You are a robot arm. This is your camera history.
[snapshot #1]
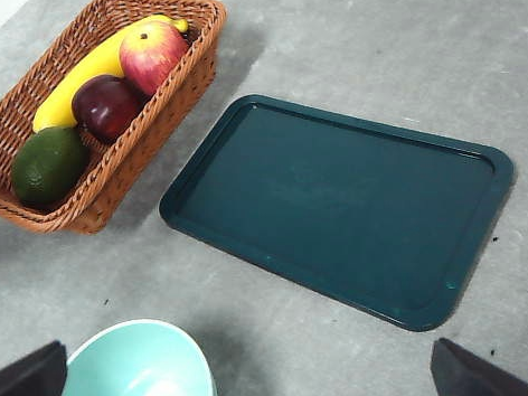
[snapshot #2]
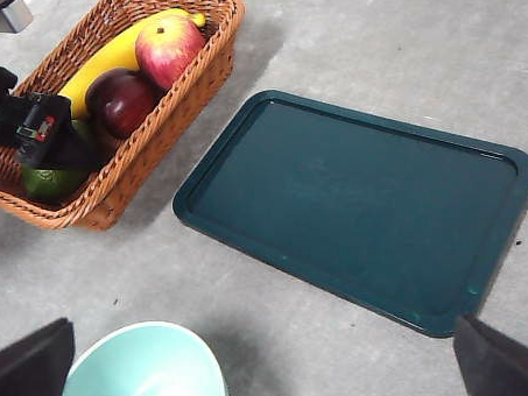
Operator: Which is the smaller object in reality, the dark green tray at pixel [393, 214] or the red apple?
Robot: the red apple
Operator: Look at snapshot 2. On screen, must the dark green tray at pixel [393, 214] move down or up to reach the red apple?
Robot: up
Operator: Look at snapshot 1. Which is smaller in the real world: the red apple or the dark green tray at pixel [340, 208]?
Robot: the red apple
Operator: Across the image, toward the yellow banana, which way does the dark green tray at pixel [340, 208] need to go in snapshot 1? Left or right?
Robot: left
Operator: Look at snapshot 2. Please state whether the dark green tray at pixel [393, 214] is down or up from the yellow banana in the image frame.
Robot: down
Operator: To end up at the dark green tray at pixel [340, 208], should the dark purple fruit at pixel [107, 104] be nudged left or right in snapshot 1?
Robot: right
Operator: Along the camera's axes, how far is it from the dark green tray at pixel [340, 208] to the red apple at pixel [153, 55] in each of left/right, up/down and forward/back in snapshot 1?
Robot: left by 0.167 m, up by 0.152 m, forward by 0.074 m
